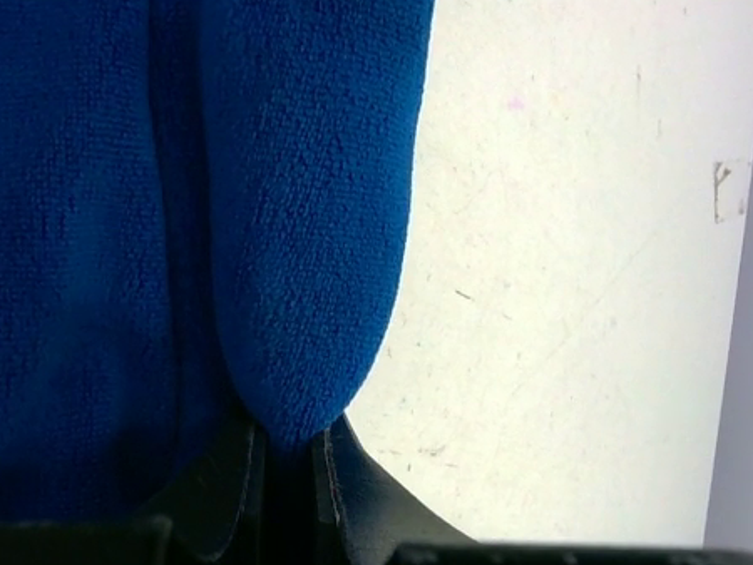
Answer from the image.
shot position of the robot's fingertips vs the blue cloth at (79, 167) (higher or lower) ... lower
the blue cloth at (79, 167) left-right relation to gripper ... left
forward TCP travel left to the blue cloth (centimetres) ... 2.2
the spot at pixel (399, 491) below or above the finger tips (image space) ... below
